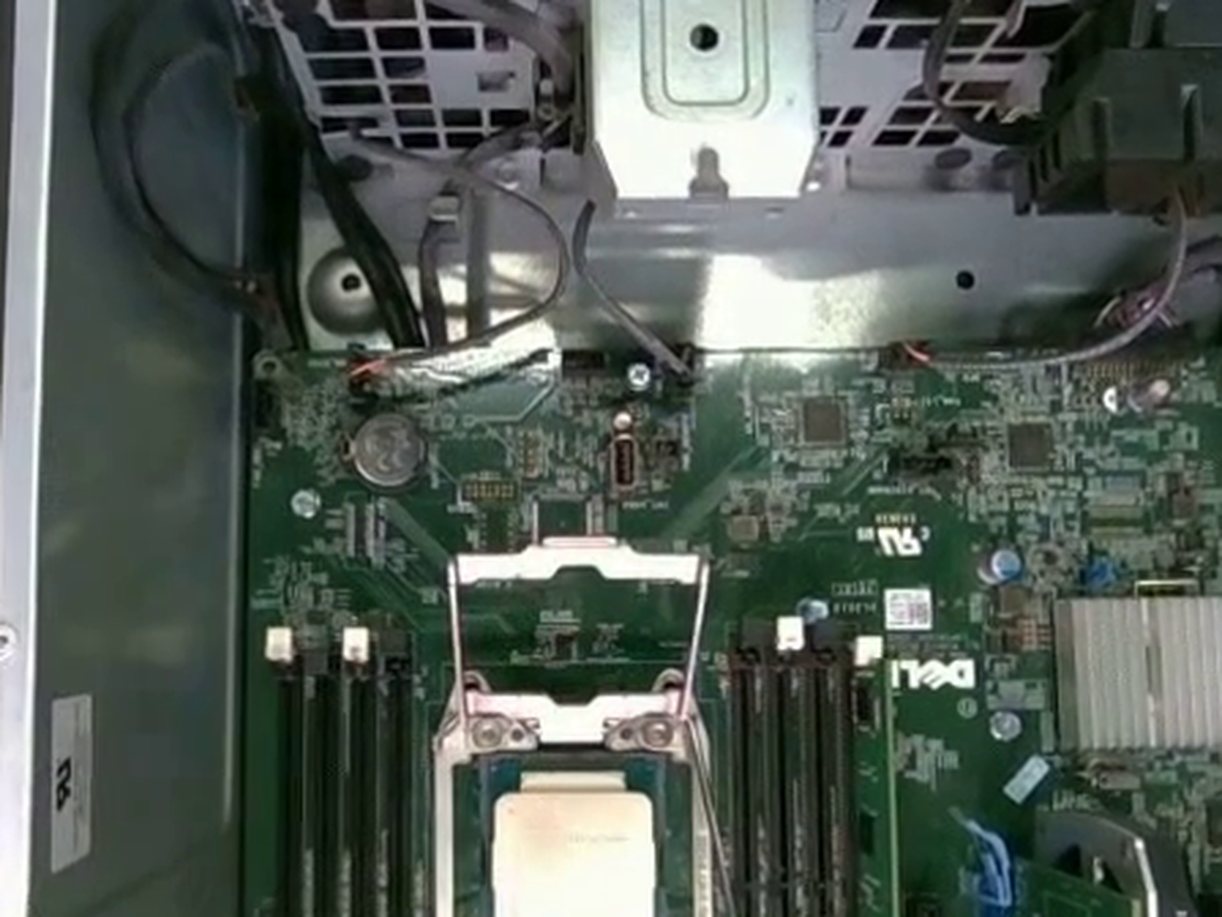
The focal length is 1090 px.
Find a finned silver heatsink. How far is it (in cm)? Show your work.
Pixel: (1149, 667)
Endpoints: (1148, 599), (1148, 749)
Size in pixels = 749 - 599 = 150 px
Physical size ≈ 4.1 cm
Depth = focal length * physical size / size in pixels = 1090 * 4.1 / 150 = 29.8 cm
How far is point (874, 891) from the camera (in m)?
0.294
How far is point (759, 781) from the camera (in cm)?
29.7
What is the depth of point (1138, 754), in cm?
30.0
